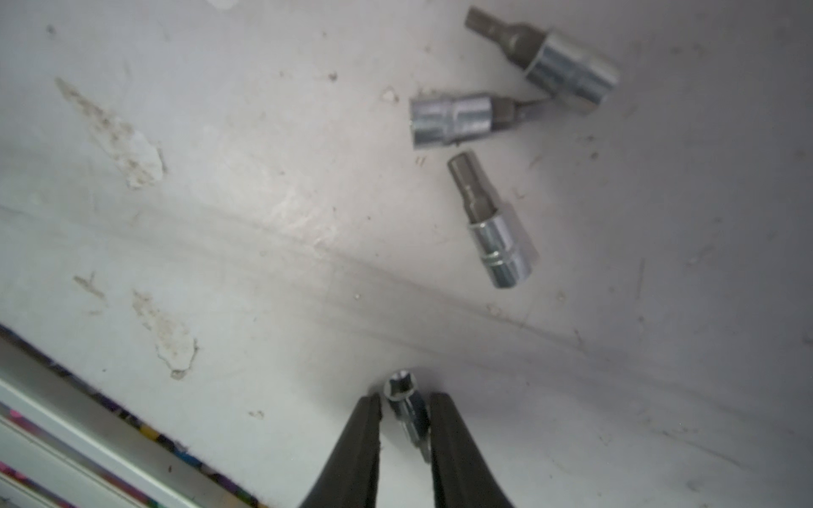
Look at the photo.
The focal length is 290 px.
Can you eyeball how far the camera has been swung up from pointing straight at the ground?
around 19 deg

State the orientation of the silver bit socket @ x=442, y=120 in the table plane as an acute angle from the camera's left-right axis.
around 7 deg

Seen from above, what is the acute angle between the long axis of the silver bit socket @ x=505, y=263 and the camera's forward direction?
around 35 deg

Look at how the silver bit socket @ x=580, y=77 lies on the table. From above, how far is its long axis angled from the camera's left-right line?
around 24 deg

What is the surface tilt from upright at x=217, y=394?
around 90 deg

